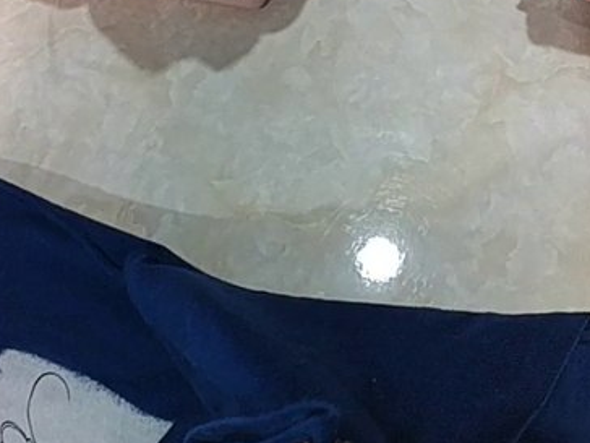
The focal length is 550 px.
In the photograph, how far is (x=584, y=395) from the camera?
0.233 metres

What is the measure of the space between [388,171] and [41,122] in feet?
0.807

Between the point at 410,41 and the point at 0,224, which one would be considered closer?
the point at 410,41

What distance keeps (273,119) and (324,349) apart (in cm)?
13.4

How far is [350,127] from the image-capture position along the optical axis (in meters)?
0.300

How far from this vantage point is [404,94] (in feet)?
0.970

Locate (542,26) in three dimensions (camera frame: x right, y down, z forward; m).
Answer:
(0.142, -0.111, 0.283)

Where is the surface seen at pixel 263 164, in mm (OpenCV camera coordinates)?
(-18, -32, 308)

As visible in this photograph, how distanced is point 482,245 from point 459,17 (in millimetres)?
135

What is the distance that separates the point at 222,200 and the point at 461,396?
0.165 metres

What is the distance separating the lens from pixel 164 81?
1.117ft

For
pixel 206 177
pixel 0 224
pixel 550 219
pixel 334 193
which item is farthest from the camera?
pixel 0 224

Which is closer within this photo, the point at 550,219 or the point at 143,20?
the point at 550,219

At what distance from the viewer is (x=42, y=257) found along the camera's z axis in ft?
1.088

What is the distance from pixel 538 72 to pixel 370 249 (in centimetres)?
13.6

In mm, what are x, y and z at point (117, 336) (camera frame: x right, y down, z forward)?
(-102, 67, 305)

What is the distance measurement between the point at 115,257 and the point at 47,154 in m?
0.101

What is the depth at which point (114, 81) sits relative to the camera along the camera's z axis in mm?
352

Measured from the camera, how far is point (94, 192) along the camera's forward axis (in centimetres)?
33.5

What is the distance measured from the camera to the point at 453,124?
285mm

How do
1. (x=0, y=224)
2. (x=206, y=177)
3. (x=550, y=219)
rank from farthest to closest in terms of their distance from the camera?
1. (x=0, y=224)
2. (x=206, y=177)
3. (x=550, y=219)

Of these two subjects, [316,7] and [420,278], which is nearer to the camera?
[420,278]

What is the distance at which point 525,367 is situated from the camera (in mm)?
241
